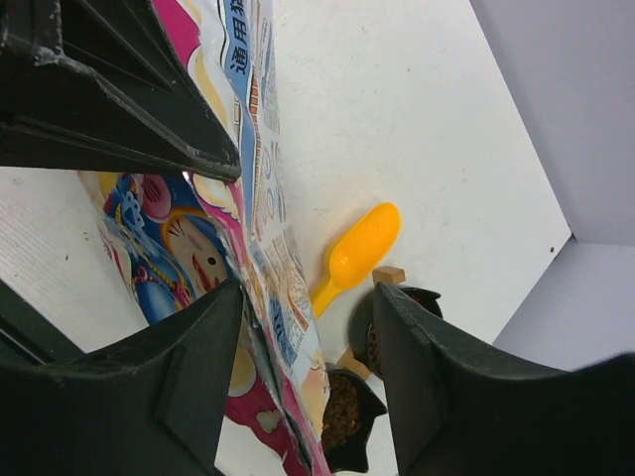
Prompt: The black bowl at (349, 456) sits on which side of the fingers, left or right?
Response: Right, no doubt.

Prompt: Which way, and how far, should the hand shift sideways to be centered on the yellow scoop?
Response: It comes to 5.2 cm to the right.

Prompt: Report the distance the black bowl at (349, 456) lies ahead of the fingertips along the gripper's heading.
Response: The black bowl at (349, 456): 1.9 cm.

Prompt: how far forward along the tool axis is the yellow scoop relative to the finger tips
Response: The yellow scoop: 21.0 cm.

